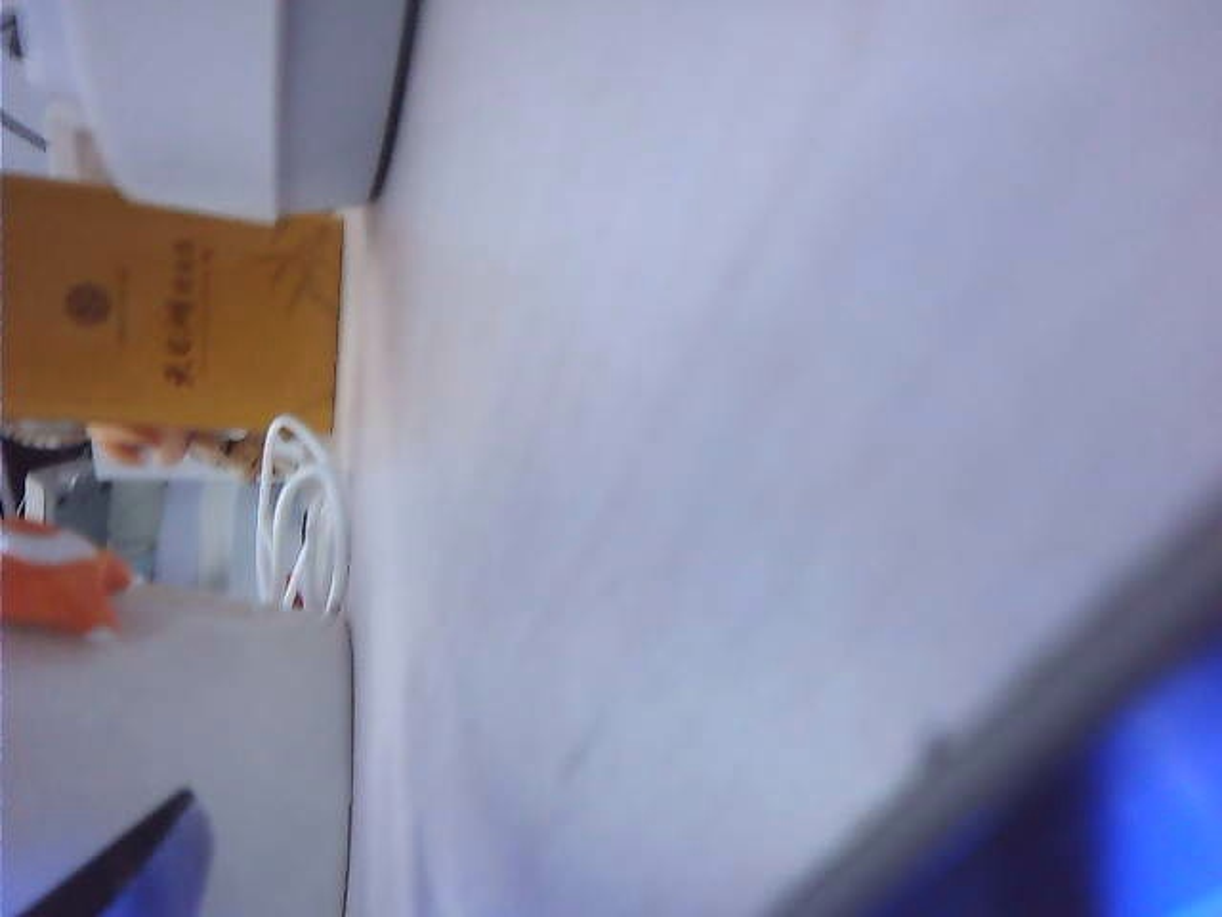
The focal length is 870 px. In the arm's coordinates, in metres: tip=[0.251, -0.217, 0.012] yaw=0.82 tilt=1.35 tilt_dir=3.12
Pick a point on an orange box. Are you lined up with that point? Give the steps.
Orange box: at (174, 302)
Where the gripper would land, going straight down: (540, 793)
Gap right in the image ≈ -0.217 m
Gap up in the image ≈ 0.138 m
Image right, in the arm's axes = (cos(yaw), sin(yaw)) = (cos(0.82), sin(0.82)) = (0.682, 0.731)
Image up, in the arm's axes = (-sin(yaw), cos(yaw)) = (-0.731, 0.682)
Move = gap right · image right + gap up · image up = -0.217 · (0.682, 0.731) + 0.138 · (-0.731, 0.682) = (-0.249, -0.065) m
Target = tip + move = (0.251, -0.217) + (-0.249, -0.065) = (0.002, -0.282) m
Distance to move = √((-0.249)² + (-0.065)²) = 0.257 m
Lined up (within 0.02 m)? 0.257 ≥ 0.02, so no
